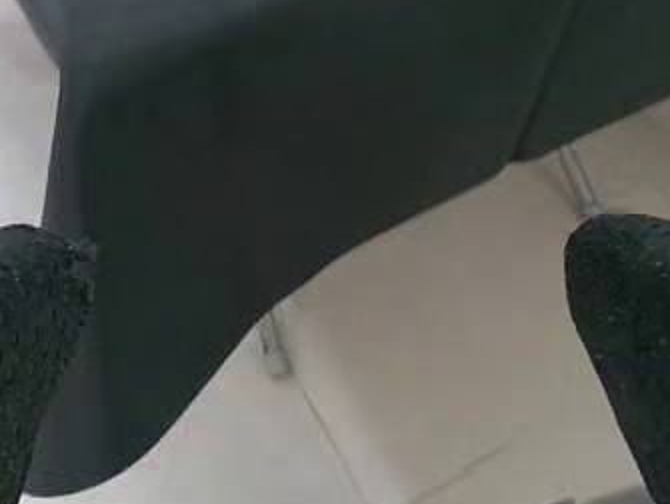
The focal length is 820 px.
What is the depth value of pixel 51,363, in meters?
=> 0.09
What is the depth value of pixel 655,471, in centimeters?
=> 9
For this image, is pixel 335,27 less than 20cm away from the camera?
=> No
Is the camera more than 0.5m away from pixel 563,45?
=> No
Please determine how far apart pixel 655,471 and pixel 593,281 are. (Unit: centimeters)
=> 2
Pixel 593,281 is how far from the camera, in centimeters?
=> 10
